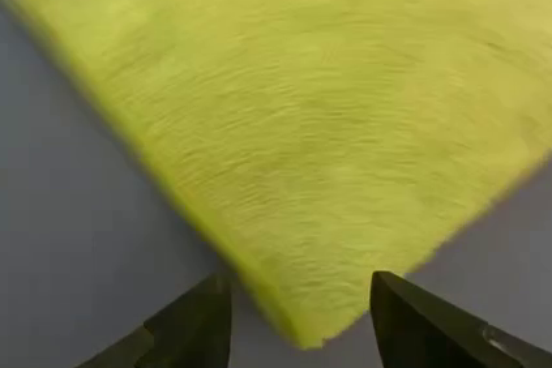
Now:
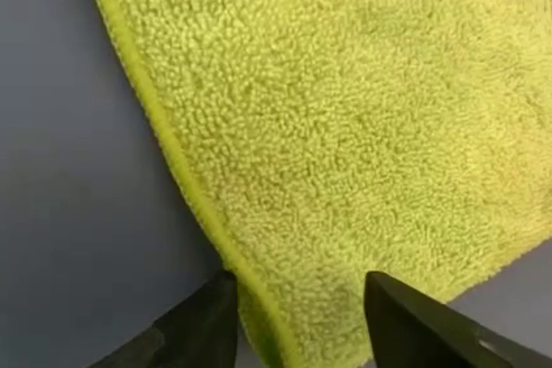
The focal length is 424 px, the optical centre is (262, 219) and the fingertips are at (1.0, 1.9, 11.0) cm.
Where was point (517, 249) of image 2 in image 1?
[503, 181]
